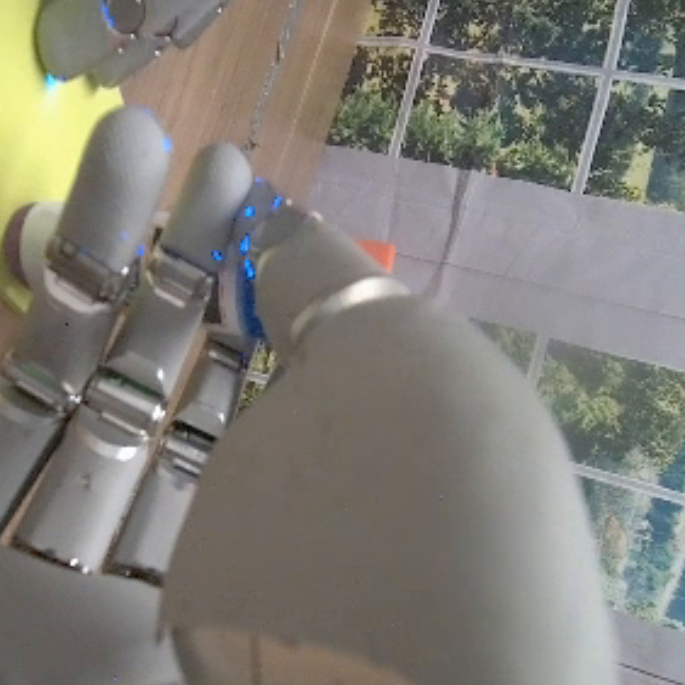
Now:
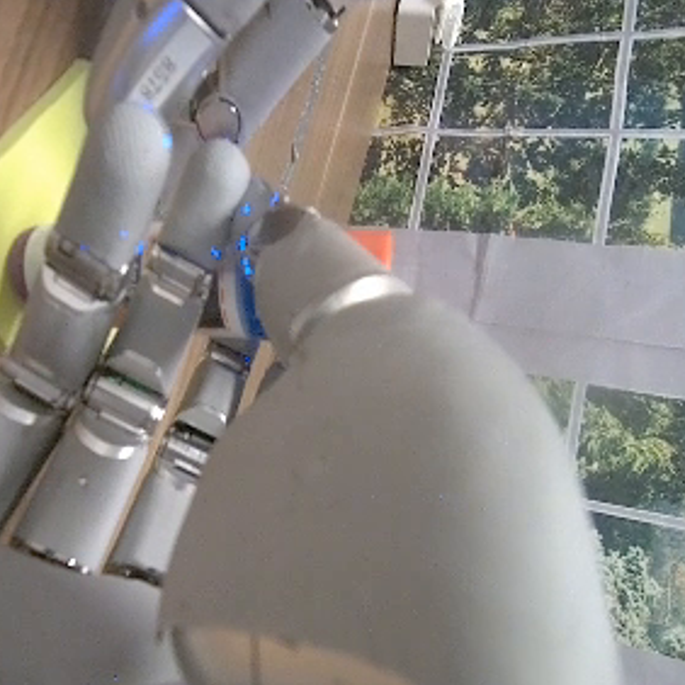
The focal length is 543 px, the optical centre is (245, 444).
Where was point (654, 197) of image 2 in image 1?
[637, 149]
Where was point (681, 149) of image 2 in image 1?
[670, 99]
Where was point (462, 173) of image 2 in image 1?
[449, 100]
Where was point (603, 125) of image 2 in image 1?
[597, 62]
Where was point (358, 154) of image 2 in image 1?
[342, 64]
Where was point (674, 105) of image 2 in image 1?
[669, 49]
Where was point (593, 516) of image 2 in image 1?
hidden
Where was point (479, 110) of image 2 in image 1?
[473, 29]
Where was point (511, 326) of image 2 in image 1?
[482, 272]
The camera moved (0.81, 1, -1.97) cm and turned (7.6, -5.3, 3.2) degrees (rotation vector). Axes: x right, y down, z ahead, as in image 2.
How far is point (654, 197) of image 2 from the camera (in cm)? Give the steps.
Match in image 1: (637, 149)
Lens distortion: small, but non-square pixels can throw off triangulation
Depth by eye ≈ 58.0 cm
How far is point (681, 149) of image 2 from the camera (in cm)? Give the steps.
Match in image 1: (670, 99)
Lens distortion: small, but non-square pixels can throw off triangulation
Depth by eye ≈ 58.5 cm
